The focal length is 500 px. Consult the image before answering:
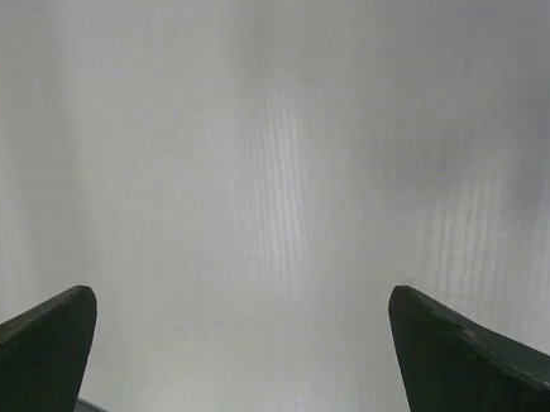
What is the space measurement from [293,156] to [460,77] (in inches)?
3.50

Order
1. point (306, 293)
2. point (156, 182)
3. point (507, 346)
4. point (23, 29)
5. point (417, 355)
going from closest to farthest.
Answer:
1. point (507, 346)
2. point (417, 355)
3. point (306, 293)
4. point (156, 182)
5. point (23, 29)

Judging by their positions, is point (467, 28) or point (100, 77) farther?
point (100, 77)

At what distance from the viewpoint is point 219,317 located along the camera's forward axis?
0.318m

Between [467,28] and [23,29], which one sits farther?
[23,29]

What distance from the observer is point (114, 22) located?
0.306m

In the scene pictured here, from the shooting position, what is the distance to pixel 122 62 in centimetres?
31.0

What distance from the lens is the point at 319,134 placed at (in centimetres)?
25.3

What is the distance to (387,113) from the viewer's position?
0.233m

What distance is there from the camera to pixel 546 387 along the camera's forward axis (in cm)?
7.8

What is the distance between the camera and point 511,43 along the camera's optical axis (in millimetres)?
201

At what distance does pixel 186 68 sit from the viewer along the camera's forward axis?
11.24 inches

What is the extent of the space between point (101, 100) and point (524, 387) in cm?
30.9

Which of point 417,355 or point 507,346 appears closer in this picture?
point 507,346

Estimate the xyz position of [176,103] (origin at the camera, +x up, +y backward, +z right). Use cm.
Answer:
(6.1, -29.6, -5.9)

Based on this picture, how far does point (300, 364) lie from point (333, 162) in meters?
0.124

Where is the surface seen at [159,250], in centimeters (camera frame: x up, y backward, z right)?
(-3.0, -33.1, -7.8)

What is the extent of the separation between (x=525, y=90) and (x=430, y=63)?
1.56 inches

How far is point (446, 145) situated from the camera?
0.731 feet

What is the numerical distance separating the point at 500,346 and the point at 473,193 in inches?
5.34

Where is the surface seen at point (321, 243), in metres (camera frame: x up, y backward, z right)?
(-0.020, -0.267, 0.025)

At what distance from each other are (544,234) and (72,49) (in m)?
0.300

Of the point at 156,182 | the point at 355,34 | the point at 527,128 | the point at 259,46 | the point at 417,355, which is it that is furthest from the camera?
the point at 156,182
